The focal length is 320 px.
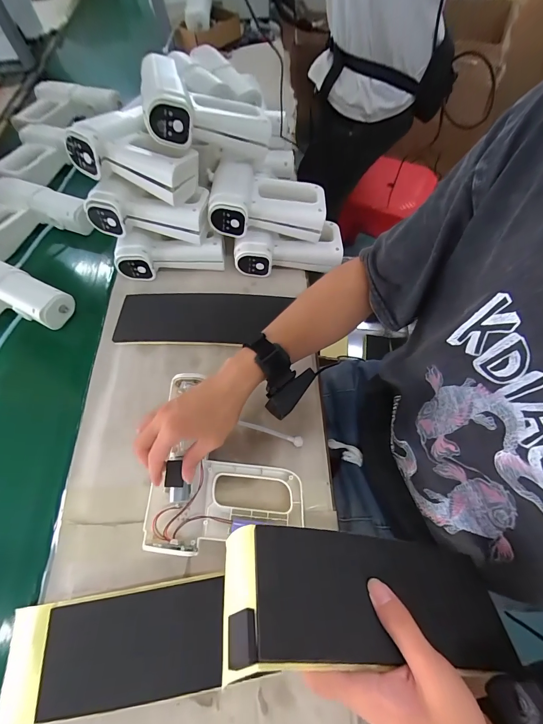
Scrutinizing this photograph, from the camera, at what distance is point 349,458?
542mm

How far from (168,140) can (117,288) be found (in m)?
0.24

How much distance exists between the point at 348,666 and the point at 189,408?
0.816 ft

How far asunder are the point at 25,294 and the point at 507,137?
25.27 inches

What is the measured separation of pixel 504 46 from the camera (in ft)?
3.63

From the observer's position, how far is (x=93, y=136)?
0.45 metres

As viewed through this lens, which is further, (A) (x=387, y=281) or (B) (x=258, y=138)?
(B) (x=258, y=138)

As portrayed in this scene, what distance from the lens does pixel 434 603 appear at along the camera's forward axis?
275mm

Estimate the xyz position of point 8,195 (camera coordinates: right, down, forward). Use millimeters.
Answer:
(-516, -328, 635)

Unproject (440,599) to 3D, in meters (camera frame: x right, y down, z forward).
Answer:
(0.145, 0.204, 0.277)

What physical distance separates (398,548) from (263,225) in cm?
47.1

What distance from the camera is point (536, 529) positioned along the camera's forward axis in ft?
0.87

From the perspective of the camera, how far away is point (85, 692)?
311 mm

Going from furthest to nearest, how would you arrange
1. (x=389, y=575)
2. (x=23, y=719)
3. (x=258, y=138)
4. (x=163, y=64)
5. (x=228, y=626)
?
(x=163, y=64), (x=258, y=138), (x=23, y=719), (x=389, y=575), (x=228, y=626)

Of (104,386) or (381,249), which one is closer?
(381,249)

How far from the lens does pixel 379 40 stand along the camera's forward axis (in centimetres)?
65.1

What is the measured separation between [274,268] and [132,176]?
10.01 inches

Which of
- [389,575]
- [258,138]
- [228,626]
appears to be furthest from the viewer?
[258,138]

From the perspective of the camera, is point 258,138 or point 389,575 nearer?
point 389,575

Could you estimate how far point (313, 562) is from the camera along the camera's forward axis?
0.27 m

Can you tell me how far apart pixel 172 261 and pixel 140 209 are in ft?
0.30

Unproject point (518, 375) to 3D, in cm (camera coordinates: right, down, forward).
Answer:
(19.0, 1.1, 24.8)

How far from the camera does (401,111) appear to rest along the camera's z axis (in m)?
0.74
